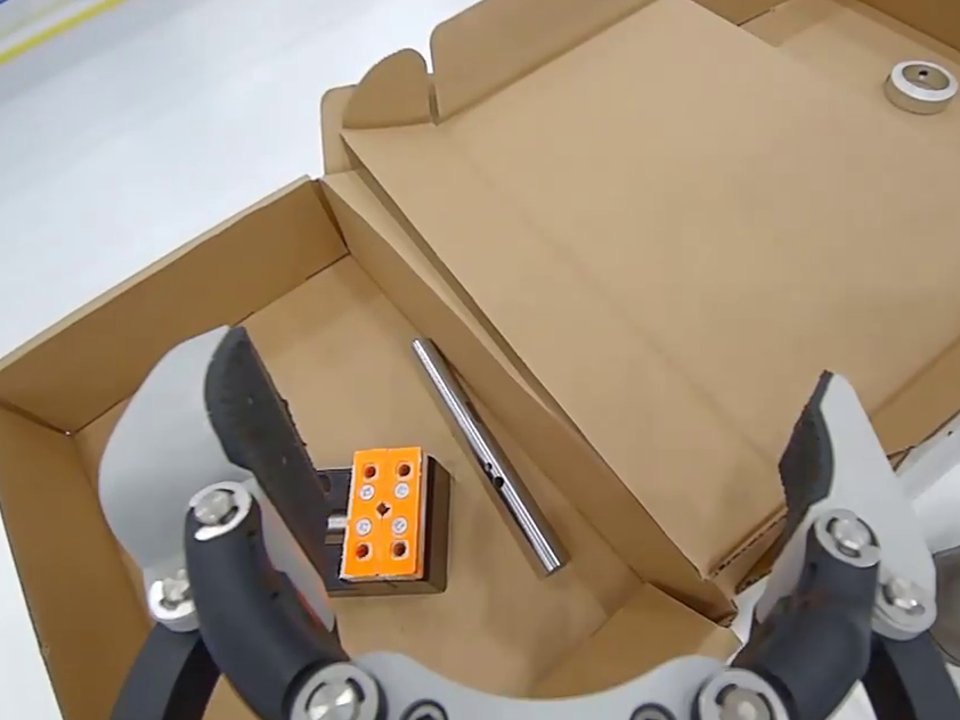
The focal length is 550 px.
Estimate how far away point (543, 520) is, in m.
0.27
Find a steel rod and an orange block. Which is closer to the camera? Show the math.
Steel rod: at (485, 460), depth ≈ 28.6 cm
Orange block: at (382, 521), depth ≈ 23.5 cm
Comparison: 23.5 < 28.6
Closer: orange block
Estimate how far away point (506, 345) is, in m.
0.25
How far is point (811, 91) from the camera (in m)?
0.33
